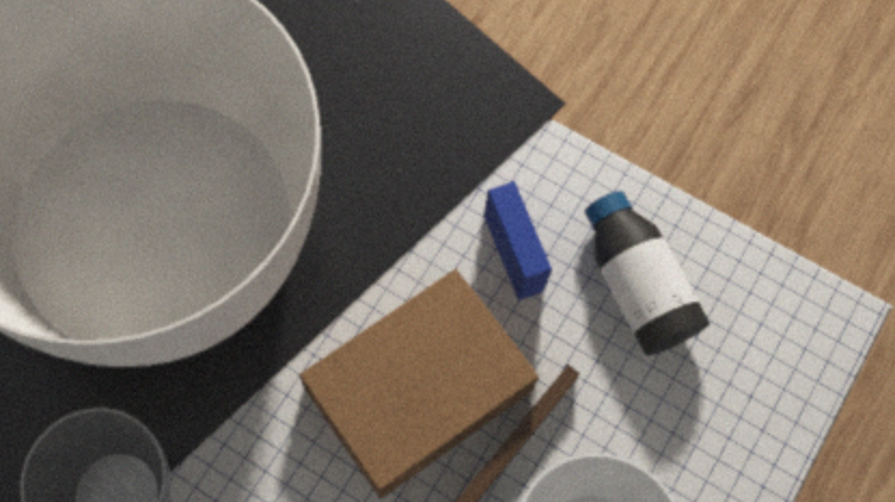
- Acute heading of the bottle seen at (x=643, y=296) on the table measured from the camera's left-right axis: 66 deg
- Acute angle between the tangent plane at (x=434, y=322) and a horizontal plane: 0 deg
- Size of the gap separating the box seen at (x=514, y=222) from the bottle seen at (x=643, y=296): 4cm
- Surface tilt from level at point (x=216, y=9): 85 deg
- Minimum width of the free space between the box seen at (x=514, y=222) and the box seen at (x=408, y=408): 3cm
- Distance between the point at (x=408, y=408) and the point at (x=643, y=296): 17cm
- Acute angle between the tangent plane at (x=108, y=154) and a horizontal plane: 0 deg
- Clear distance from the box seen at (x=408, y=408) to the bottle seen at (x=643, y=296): 7cm
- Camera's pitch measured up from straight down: 20 deg
